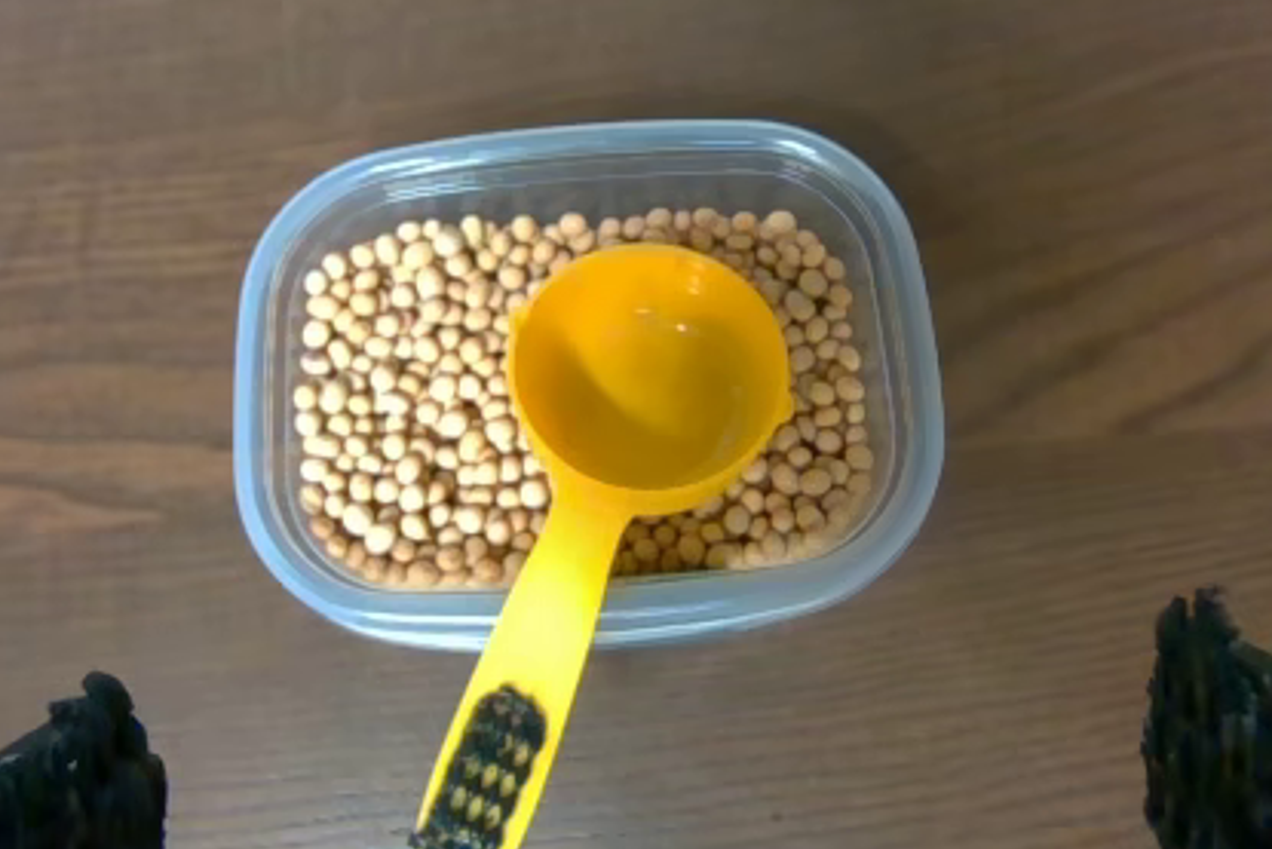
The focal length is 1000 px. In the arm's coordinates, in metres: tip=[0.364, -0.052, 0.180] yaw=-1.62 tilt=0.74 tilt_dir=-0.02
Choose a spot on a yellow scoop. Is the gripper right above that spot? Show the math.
Yellow scoop: pixel (648, 354)
Spot straight below the gripper: (638, 727)
Error right in the image ~ 0.003 m
Error up in the image ~ 0.087 m
Image right, in the arm's axes = (cos(yaw), sin(yaw)) = (cos(-1.62), sin(-1.62)) = (-0.049, -0.999)
Image up, in the arm's axes = (-sin(yaw), cos(yaw)) = (0.999, -0.049)
Move = error right * image right + error up * image up = 0.003 * (-0.049, -0.999) + 0.087 * (0.999, -0.049) = (0.087, -0.007) m
Target = tip + move = (0.364, -0.052) + (0.087, -0.007) = (0.451, -0.059) m
Distance to move = sqrt(0.087**2 + (-0.007)**2) = 0.087 m
Lined up (within 0.02 m)? 0.087 >= 0.02, so no
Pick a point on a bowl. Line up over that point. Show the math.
Bowl: pixel (608, 170)
Spot straight below the gripper: (638, 727)
Error right in the image ~ -0.006 m
Error up in the image ~ 0.131 m
Image right, in the arm's axes = (cos(yaw), sin(yaw)) = (cos(-1.62), sin(-1.62)) = (-0.049, -0.999)
Image up, in the arm's axes = (-sin(yaw), cos(yaw)) = (0.999, -0.049)
Move = error right * image right + error up * image up = -0.006 * (-0.049, -0.999) + 0.131 * (0.999, -0.049) = (0.131, 0.000) m
Target = tip + move = (0.364, -0.052) + (0.131, 0.000) = (0.495, -0.052) m
Distance to move = sqrt(0.131**2 + 0.000**2) = 0.131 m
Lined up to begin with (within 0.02 m)? 0.131 >= 0.02, so no
